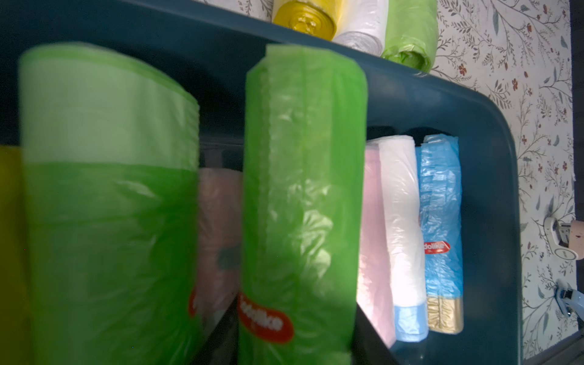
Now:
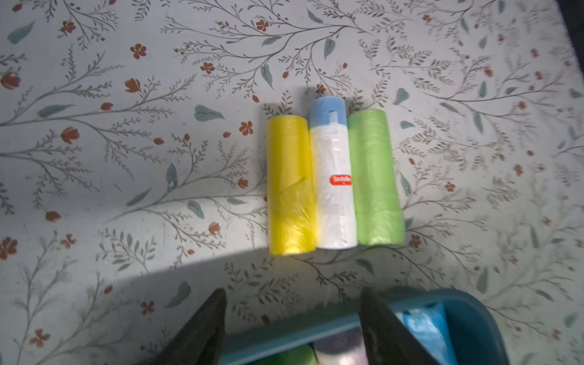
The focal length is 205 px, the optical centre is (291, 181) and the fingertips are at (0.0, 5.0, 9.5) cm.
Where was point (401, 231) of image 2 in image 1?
[434, 47]
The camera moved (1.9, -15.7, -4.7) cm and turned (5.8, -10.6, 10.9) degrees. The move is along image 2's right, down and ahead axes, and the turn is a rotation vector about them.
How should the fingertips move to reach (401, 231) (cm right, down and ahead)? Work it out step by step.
In image 1: (434, 47)
Lens distortion: small
Without the rotation = (434, 47) rotated by (-5.8, 10.6, -10.9) degrees = (455, 29)
Disparity in y = 29 − 231 = -202 px
Pixels from centre = 29 − 181 = -152 px
Depth = (focal length × move down − pixels from centre × move ahead) ÷ disparity = (205 × (-15.7) − (-152) × (-4.7)) ÷ (-202) = (-3218.5 − 714.4) ÷ (-202) = -3932.9 ÷ (-202) = 19.5 cm
Right of the camera ≈ 10.5 cm
Down from the camera ≈ 4.5 cm
From the fingertips = (right, down, depth) − fingertips = (10.5, 4.5, 19.5) − (0.0, 5.0, 9.5) = (10.5, -0.5, 10.0) cm
If I closed now, would that point be between the fingertips? no
